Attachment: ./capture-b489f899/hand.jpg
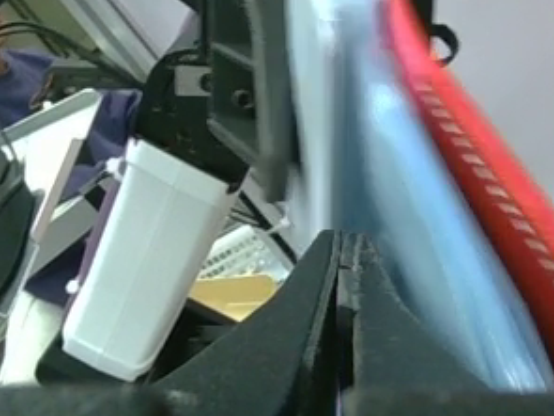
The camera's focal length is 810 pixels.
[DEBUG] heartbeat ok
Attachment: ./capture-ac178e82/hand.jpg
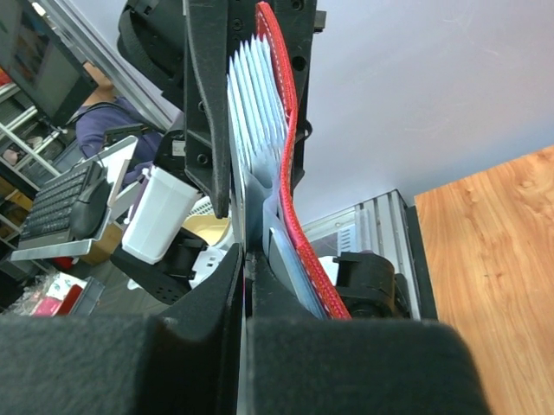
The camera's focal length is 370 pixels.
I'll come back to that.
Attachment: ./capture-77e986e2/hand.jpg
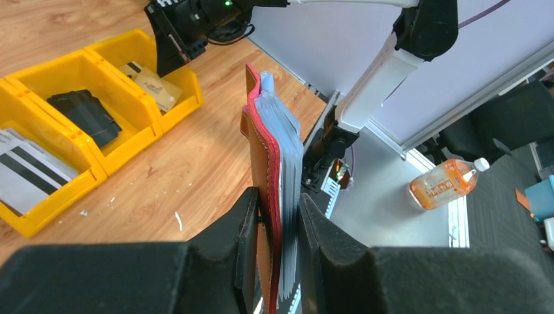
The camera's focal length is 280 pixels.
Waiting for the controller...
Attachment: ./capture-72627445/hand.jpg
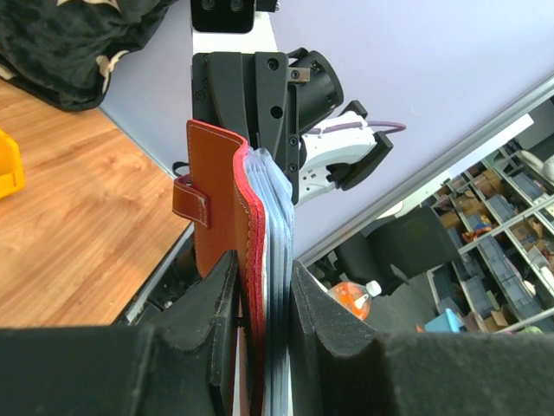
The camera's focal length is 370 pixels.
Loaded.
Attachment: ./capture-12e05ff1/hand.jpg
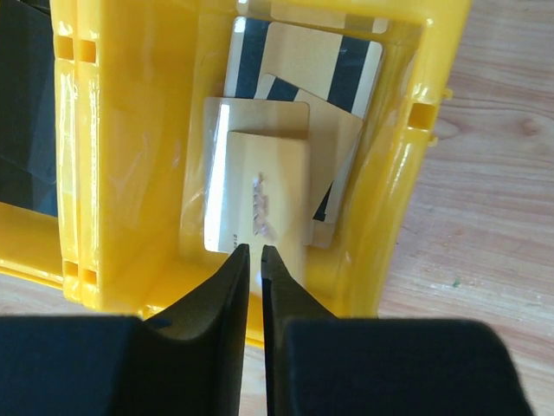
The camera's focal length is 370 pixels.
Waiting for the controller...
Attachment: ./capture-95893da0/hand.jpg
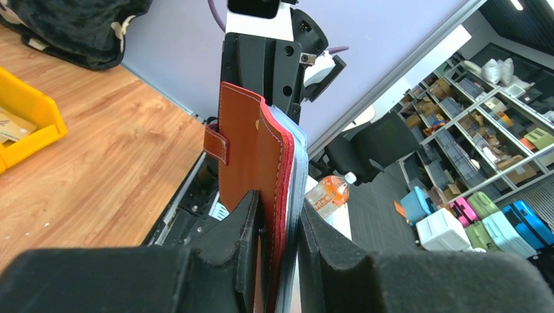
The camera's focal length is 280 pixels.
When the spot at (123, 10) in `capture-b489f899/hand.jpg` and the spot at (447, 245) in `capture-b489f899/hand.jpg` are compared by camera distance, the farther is the spot at (123, 10) in `capture-b489f899/hand.jpg`.
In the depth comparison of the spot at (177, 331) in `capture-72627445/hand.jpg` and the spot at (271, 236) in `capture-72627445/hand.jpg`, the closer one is the spot at (177, 331) in `capture-72627445/hand.jpg`.
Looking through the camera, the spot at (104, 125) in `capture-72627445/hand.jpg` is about 80.0 cm away.
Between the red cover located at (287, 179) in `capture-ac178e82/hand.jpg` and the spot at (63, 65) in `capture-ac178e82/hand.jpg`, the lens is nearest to the red cover located at (287, 179) in `capture-ac178e82/hand.jpg`.
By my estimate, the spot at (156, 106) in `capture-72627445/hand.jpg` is 86.7 cm from the camera.
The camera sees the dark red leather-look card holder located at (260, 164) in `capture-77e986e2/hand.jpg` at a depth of 11.9 cm.
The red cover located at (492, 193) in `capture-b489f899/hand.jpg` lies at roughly 10.7 cm from the camera.
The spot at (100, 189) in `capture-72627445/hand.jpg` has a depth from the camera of 67.9 cm.
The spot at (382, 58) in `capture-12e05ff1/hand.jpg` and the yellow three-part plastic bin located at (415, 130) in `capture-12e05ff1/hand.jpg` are 7.3 cm apart.
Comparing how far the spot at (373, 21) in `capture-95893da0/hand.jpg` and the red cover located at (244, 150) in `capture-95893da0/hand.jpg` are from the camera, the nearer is the red cover located at (244, 150) in `capture-95893da0/hand.jpg`.
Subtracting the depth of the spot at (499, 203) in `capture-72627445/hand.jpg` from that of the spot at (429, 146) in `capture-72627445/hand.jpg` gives -446.7 cm.
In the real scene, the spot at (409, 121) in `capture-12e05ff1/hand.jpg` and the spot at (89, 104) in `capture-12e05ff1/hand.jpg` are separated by 10.8 cm, point to point.
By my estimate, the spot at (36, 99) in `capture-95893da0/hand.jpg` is 48.4 cm from the camera.
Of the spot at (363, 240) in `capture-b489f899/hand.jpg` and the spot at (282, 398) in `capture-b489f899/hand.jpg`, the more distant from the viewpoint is the spot at (363, 240) in `capture-b489f899/hand.jpg`.
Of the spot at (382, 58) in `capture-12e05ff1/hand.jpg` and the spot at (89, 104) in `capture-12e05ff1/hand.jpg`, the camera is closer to the spot at (89, 104) in `capture-12e05ff1/hand.jpg`.
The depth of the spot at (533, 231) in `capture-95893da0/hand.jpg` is 302.8 cm.
